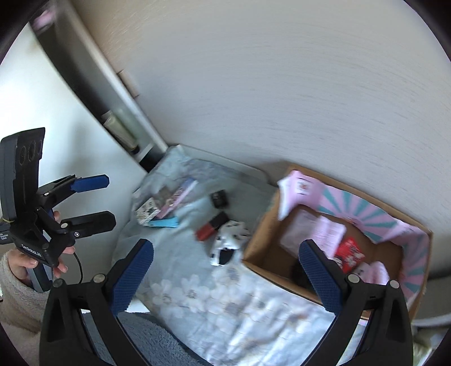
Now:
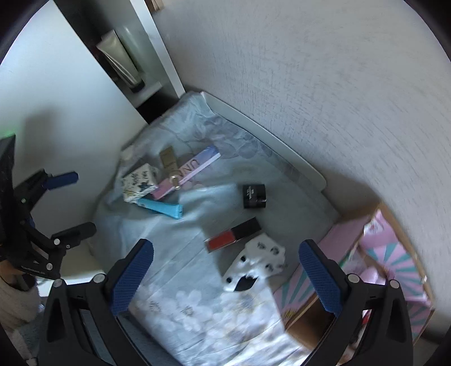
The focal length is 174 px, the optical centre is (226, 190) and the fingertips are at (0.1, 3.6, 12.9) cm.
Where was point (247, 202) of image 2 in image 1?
[215, 202]
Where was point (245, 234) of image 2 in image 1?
[220, 225]
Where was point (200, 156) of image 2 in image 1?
[184, 185]
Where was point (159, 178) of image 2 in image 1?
[161, 205]
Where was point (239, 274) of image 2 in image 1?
[218, 249]
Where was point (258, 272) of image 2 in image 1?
[231, 244]
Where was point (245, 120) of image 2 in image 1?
[209, 155]
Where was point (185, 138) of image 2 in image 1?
[174, 178]
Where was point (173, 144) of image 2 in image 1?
[166, 184]
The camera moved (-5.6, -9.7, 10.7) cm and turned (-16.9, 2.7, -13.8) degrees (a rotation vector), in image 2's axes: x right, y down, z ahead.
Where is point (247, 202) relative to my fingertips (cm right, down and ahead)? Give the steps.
In image 1: (215, 202)
Lens distortion: small
Corrected for the turn = (215, 202) rotated by (16.9, -2.7, 13.8) degrees = (210, 146)
Parallax in y = 146 − 202 = -56 px
Pixels from centre = 146 − 190 = -44 px
Depth = (focal length × move down − pixels from centre × move ahead) ÷ parallax = (174 × (-9.7) − (-44) × 10.7) ÷ (-56) = (-1687.8 − (-470.8)) ÷ (-56) = -1217 ÷ (-56) = 21.7 cm
Right of the camera = (x − centre x) × depth ÷ focal length = (247 − 226) × 21.7 ÷ 174 = 2.6 cm
Down from the camera = (y − centre y) × depth ÷ focal length = (202 − 190) × 21.7 ÷ 174 = 1.5 cm
Offset = (right, down, depth) − fingertips = (2.6, 1.5, 21.7) − (0.1, 3.6, 12.9) = (2.5, -2.1, 8.8) cm
Is that point where the fingertips would close? no
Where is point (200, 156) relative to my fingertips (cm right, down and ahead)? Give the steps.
In image 1: (184, 185)
Lens distortion: small
Corrected for the turn = (184, 185) rotated by (16.9, -2.7, 13.8) degrees = (181, 120)
Parallax in y = 120 − 156 = -36 px
Pixels from centre = 120 − 190 = -70 px
Depth = (focal length × move down − pixels from centre × move ahead) ÷ parallax = (174 × (-9.7) − (-70) × 10.7) ÷ (-36) = (-1687.8 − (-749)) ÷ (-36) = -938.8 ÷ (-36) = 26.1 cm
Right of the camera = (x − centre x) × depth ÷ focal length = (200 − 226) × 26.1 ÷ 174 = -3.9 cm
Down from the camera = (y − centre y) × depth ÷ focal length = (156 − 190) × 26.1 ÷ 174 = -5.1 cm
Offset = (right, down, depth) − fingertips = (-3.9, -5.1, 26.1) − (0.1, 3.6, 12.9) = (-4.0, -8.7, 13.2) cm
Is that point where the fingertips would close? no
